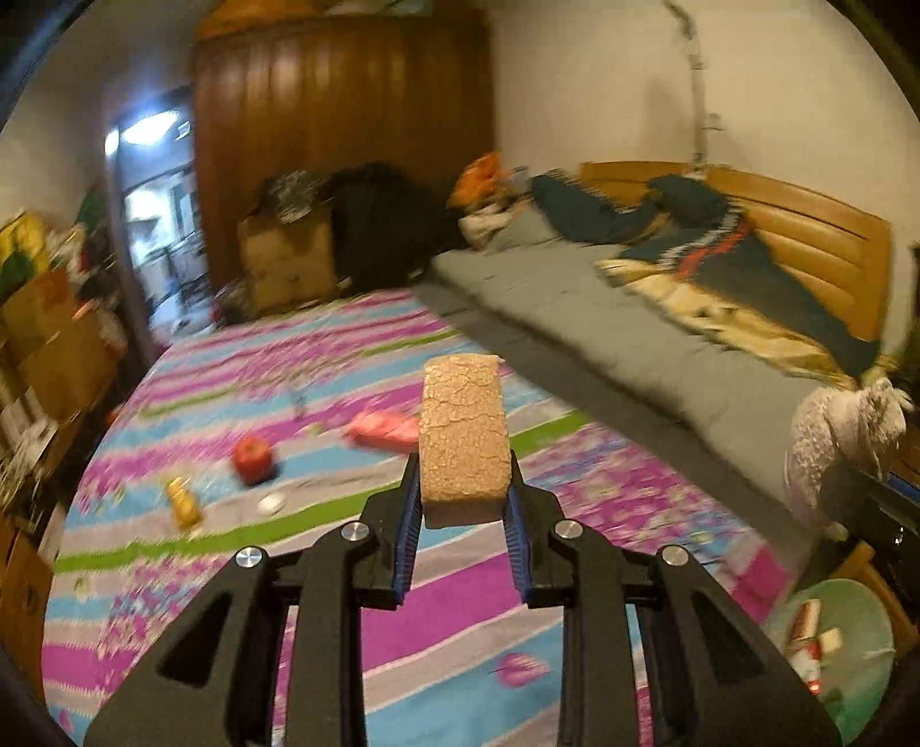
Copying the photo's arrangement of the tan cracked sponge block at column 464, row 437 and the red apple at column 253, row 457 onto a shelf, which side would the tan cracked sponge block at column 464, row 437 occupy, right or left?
right
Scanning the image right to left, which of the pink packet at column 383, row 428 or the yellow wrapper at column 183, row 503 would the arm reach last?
the yellow wrapper
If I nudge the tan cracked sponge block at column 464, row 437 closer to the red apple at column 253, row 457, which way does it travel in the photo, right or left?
left
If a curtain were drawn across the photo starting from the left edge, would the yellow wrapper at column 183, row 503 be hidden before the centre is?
yes
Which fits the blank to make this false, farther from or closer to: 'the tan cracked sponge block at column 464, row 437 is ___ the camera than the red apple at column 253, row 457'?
farther from
